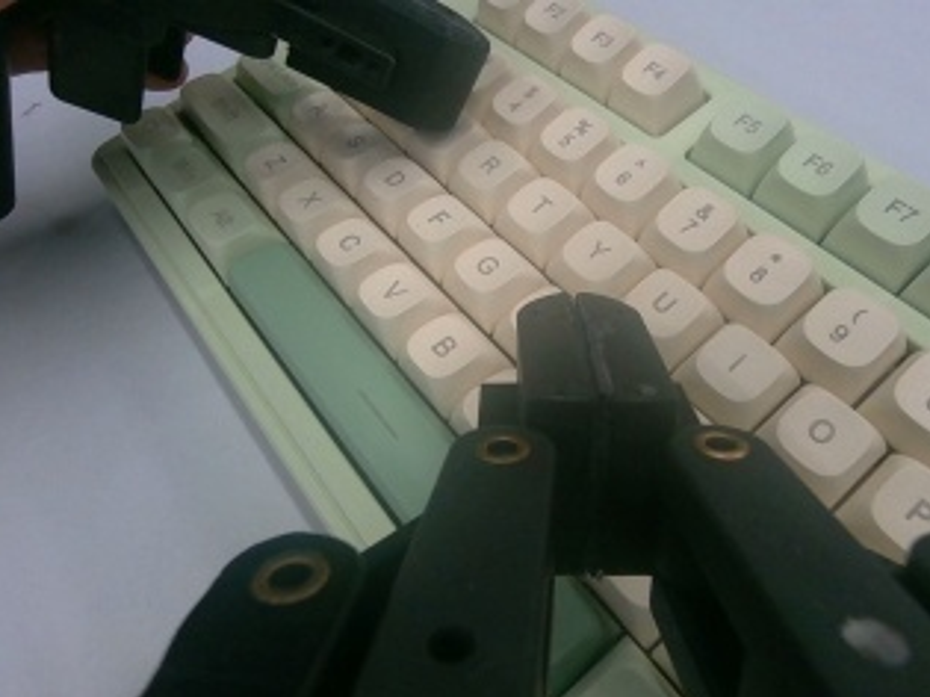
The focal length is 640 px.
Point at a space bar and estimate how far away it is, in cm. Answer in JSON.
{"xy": [391, 435], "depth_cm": 12.2}
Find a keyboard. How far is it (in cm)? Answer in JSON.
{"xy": [875, 332], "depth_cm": 11.6}
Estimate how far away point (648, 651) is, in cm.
10.1
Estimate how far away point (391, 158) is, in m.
0.16
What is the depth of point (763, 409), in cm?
11.6
